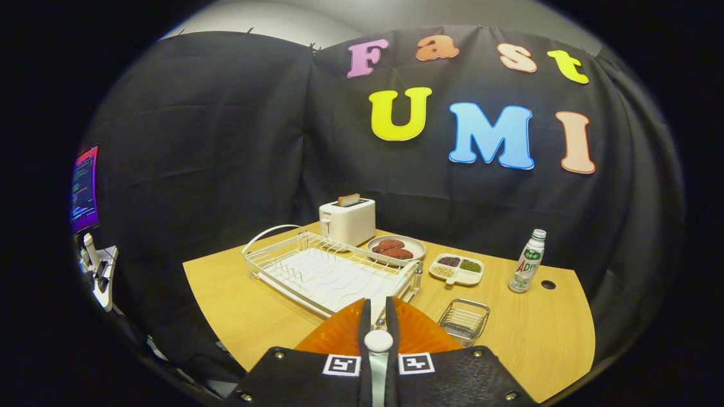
What distance is there between point column 318, row 205 and the wooden table @ column 529, row 337 (m)? Answer in a sentence. Taking depth into account, point column 318, row 205 and the wooden table @ column 529, row 337 are 1.149 meters apart.
What's the range from the camera to the wooden table @ column 529, row 337 (m)? Answer in a sentence. Looking through the camera, the wooden table @ column 529, row 337 is about 0.228 meters away.
Is point column 507, row 192 further back in the scene than point column 273, row 178? (Y/N) N
